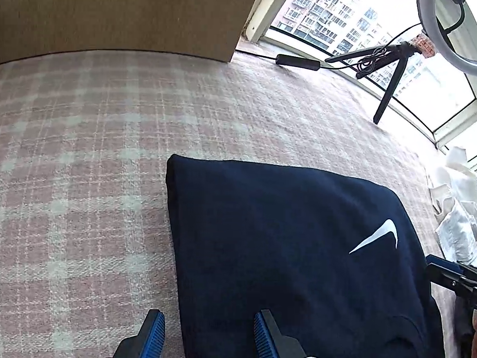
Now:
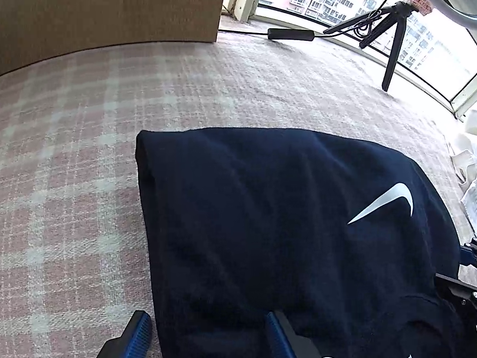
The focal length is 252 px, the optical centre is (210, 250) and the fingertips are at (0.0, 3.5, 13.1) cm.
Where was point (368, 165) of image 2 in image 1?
[364, 203]
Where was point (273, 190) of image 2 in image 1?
[285, 222]
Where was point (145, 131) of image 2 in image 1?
[175, 155]
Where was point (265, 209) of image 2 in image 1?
[278, 239]
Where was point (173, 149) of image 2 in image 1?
[202, 177]
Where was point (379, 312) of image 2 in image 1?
[366, 329]
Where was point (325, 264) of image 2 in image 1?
[326, 288]
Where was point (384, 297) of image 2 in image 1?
[371, 316]
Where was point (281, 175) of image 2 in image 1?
[293, 209]
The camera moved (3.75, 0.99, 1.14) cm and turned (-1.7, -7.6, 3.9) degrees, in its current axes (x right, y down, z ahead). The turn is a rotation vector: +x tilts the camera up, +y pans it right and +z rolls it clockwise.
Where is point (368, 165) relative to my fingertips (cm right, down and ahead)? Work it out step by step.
In image 1: (364, 203)
Lens distortion: significant, but it mostly cancels in the depth
With the camera's turn undone = (364, 203) rotated by (1.7, 7.6, -3.9) degrees = (411, 177)
Parallax in x = 411 - 368 = 43 px
Pixels from centre = 411 - 210 = 201 px
Depth = (focal length * move right - pixels from centre * move ahead) / parallax = (252 * 3.75 - 201 * 1.14) / 43 = (945 - 229.14) / 43 = 715.86 / 43 = 16.6 cm
Right of the camera ≈ 12.8 cm
Down from the camera ≈ -6.9 cm
Offset = (right, down, depth) - fingertips = (12.8, -6.9, 16.6) - (0.0, 3.5, 13.1) = (12.8, -10.4, 3.5) cm
Between the fingers? no
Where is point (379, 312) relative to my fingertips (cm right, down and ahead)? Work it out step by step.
In image 1: (366, 329)
Lens distortion: too large to triangulate
Depth ≈ 13.7 cm
Right of the camera ≈ 11.3 cm
Down from the camera ≈ 4.1 cm
Offset = (right, down, depth) - fingertips = (11.3, 4.1, 13.7) - (0.0, 3.5, 13.1) = (11.3, 0.6, 0.6) cm
Between the fingers? no
